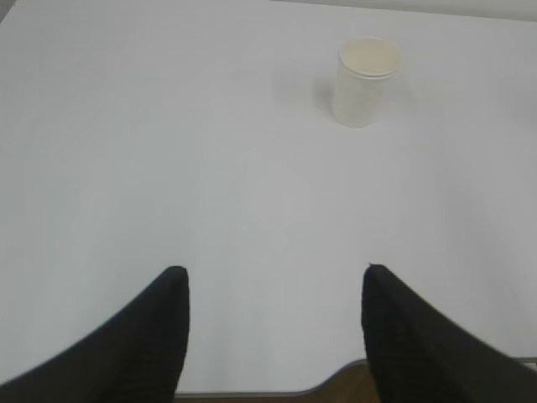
Prompt: From the image, estimate how long the cup really is.
[A] 87 cm [B] 21 cm [C] 10 cm [D] 43 cm
Response: [C] 10 cm

Prompt: What's the distance from my viewpoint to the cup?
[A] 22 cm [B] 48 cm
Response: [B] 48 cm

Prompt: the cup, width
[A] 3 cm [B] 6 cm
Response: [B] 6 cm

